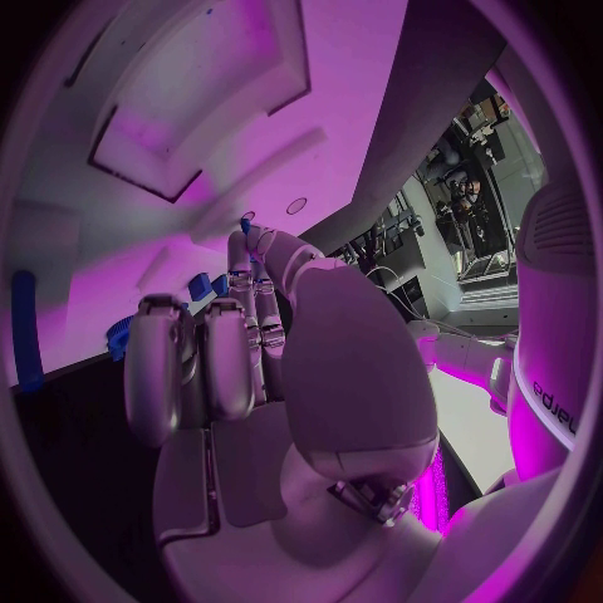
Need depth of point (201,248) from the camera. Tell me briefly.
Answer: 12.7 centimetres, roughly.
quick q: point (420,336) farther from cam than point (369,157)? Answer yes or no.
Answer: Yes
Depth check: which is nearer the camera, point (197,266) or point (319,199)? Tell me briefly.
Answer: Point (197,266) is in front.
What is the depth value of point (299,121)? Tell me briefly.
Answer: It's roughly 7.4 centimetres from the lens.
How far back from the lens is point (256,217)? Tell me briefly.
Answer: Estimated at 13.3 centimetres.
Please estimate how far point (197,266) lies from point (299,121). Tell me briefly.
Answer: roughly 13.0 centimetres
